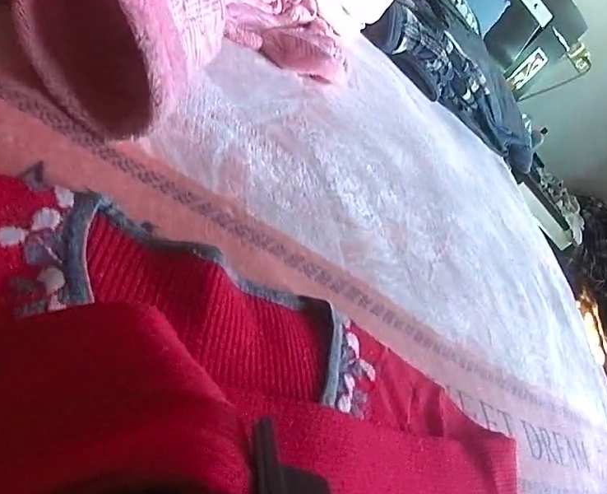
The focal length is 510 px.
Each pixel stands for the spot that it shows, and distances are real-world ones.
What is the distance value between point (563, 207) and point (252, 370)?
1907mm

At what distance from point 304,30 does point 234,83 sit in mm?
243

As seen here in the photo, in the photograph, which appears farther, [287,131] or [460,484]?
[287,131]

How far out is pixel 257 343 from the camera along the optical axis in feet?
0.80

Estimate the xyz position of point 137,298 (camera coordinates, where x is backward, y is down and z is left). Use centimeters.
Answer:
(-21.2, 2.2, 7.3)

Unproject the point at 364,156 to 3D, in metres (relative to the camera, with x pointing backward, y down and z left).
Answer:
(-0.539, -0.098, -0.067)

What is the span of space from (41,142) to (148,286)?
0.320 ft

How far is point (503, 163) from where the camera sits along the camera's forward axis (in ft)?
4.43

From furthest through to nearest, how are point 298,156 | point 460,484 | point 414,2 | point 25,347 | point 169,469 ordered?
1. point 414,2
2. point 298,156
3. point 460,484
4. point 25,347
5. point 169,469

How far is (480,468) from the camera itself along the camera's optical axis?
0.30 metres

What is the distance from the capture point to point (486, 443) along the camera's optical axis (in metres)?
0.32

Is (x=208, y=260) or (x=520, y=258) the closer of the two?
(x=208, y=260)

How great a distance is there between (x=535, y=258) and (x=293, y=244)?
723mm

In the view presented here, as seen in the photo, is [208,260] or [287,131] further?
[287,131]

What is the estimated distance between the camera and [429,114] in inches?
37.93

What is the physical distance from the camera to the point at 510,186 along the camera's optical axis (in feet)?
3.85

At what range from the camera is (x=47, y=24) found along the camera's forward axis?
0.764 feet

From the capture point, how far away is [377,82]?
80.7cm

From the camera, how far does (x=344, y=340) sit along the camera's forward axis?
0.948ft

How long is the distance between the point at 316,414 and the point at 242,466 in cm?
14.3

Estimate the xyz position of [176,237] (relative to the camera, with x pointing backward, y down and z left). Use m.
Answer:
(-0.258, -0.006, 0.066)

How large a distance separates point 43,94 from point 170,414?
0.23 metres

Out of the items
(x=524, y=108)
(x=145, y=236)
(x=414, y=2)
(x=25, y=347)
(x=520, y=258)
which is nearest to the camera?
(x=25, y=347)
